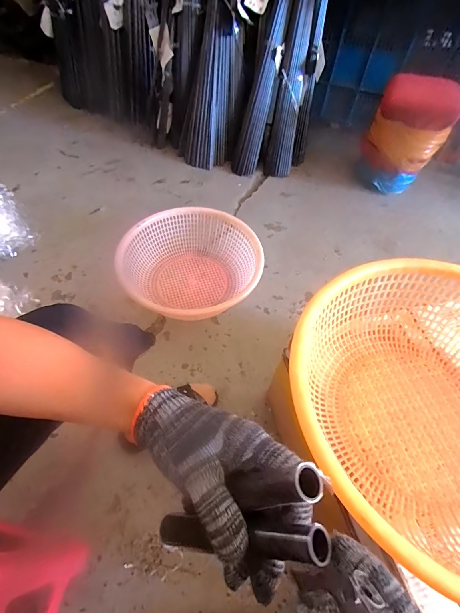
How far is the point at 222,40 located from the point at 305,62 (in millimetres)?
305

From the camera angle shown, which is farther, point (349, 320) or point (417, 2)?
point (417, 2)

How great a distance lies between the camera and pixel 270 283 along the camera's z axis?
1.00 meters

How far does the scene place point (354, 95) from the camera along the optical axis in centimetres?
150.3

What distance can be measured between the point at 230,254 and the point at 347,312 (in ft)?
1.87

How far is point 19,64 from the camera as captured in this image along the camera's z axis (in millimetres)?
1760

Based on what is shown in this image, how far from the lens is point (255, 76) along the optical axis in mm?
1201

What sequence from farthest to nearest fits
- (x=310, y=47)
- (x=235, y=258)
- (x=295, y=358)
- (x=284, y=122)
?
1. (x=284, y=122)
2. (x=310, y=47)
3. (x=235, y=258)
4. (x=295, y=358)

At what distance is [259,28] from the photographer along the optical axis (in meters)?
1.16

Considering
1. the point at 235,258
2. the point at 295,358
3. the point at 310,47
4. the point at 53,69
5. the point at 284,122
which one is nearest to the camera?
the point at 295,358

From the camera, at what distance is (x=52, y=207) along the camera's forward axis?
115.2 cm

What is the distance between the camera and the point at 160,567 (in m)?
0.58

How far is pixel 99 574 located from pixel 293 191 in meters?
1.29

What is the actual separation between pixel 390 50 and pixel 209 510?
1770mm

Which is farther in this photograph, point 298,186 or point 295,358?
point 298,186

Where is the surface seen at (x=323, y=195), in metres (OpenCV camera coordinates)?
(0.368, -0.438, 1.283)

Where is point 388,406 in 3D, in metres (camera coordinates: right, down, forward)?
(0.237, 0.152, 0.482)

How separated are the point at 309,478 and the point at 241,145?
137.2 centimetres

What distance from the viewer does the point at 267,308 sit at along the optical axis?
3.085 ft

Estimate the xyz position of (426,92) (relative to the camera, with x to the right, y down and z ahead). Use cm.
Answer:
(60.3, -65.7, 102.3)

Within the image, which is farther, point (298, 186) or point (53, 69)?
point (53, 69)

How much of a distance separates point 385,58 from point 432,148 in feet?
1.89

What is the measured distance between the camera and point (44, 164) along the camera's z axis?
4.184 ft
